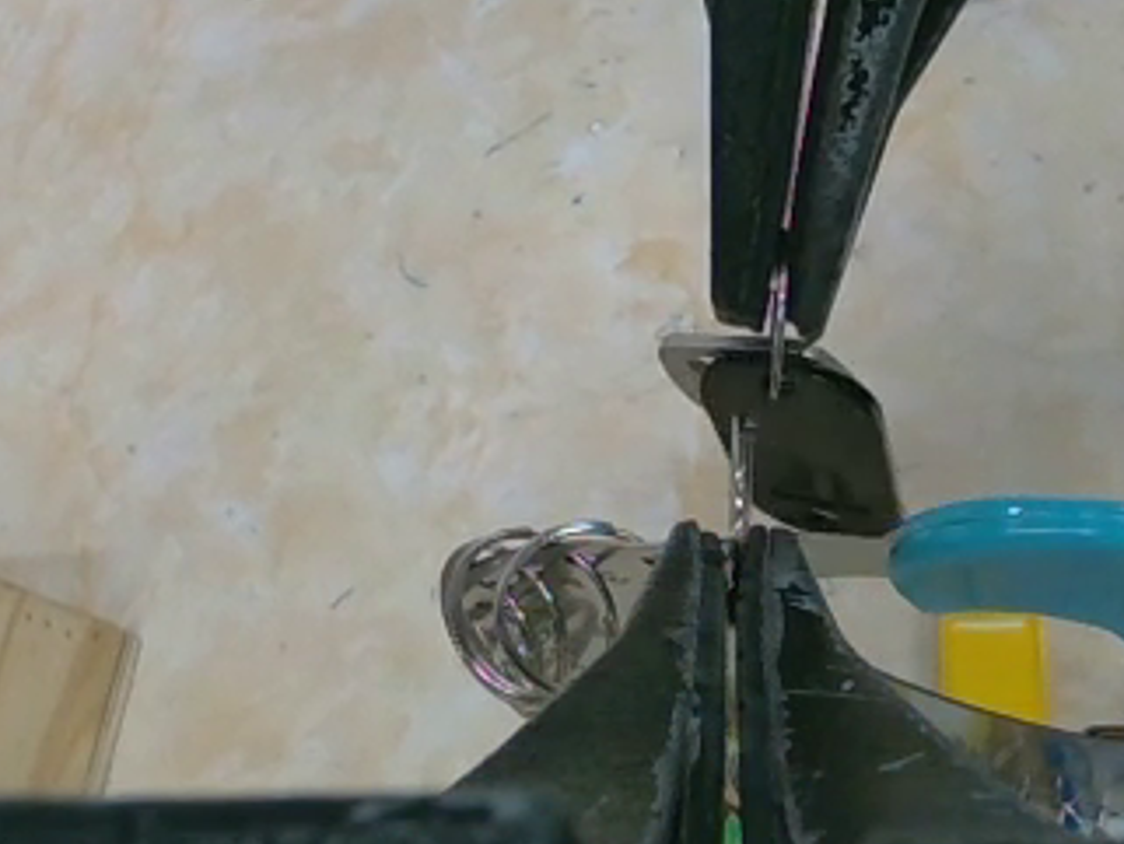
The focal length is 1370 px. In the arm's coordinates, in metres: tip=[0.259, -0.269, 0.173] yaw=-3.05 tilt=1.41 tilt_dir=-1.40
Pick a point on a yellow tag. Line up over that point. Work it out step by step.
Yellow tag: pixel (989, 649)
Where the gripper would land: (1103, 839)
Gap right in the image ≈ -0.017 m
Gap up in the image ≈ 0.041 m
Image right, in the arm's axes = (cos(yaw), sin(yaw)) = (cos(-3.05), sin(-3.05)) = (-0.996, -0.091)
Image up, in the arm's axes = (-sin(yaw), cos(yaw)) = (0.091, -0.996)
Move = gap right × image right + gap up × image up = -0.017 × (-0.996, -0.091) + 0.041 × (0.091, -0.996) = (0.021, -0.039) m
New position = tip + move = (0.259, -0.269) + (0.021, -0.039) = (0.280, -0.308) m
Distance to move = √(0.021² + (-0.039)²) = 0.044 m
Already lined up (within 0.02 m)? 0.044 ≥ 0.02, so no
